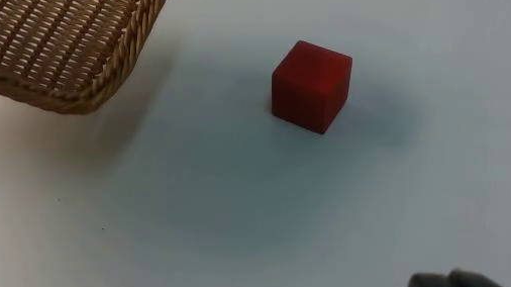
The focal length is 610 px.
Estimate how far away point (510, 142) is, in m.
0.495
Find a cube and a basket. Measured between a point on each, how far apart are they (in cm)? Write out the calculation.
Cube: at (311, 86), depth: about 48.0 cm
Basket: at (43, 1), depth: about 48.5 cm
Difference in the image plane: about 21.9 cm
Depth difference = 48.5 - 48.0 = 0.5 cm
Distance = sqrt(difference in the image plane^2 + depth difference^2) = sqrt(21.9^2 + 0.5^2) = 21.9 cm
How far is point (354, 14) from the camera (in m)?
0.617
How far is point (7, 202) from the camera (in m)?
0.489
